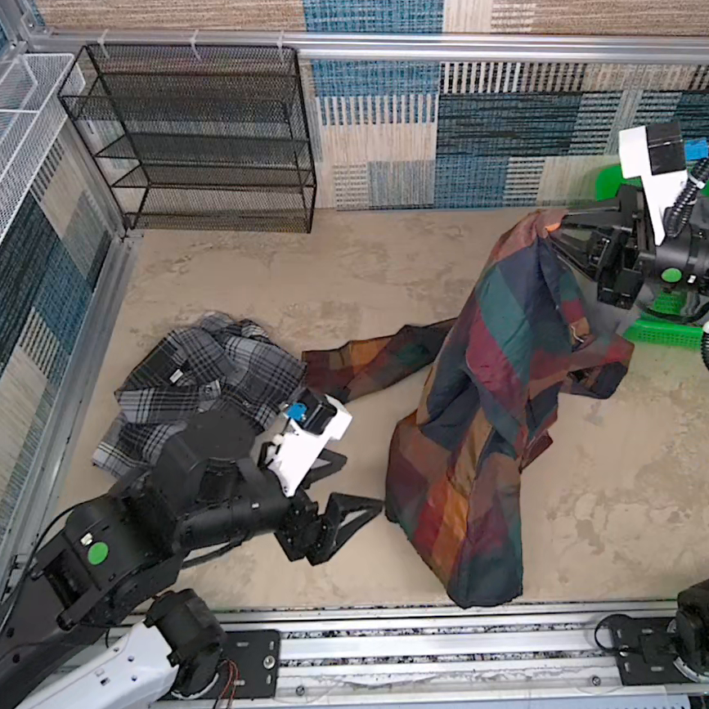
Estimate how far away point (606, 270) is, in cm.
54.0
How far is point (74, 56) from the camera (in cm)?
91.2
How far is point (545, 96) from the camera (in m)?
1.089
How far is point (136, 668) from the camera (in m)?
0.606
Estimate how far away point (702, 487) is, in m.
0.888
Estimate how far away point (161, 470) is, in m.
0.493
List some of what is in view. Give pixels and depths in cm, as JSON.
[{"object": "aluminium mounting rail", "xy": [646, 664], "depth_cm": 74.2}, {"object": "black wire mesh shelf", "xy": [182, 137], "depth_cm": 113.1}]
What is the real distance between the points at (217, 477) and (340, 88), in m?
0.748
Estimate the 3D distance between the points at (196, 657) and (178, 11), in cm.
86.0
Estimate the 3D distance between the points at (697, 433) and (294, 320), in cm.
66.8
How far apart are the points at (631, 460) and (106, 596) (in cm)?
72.7
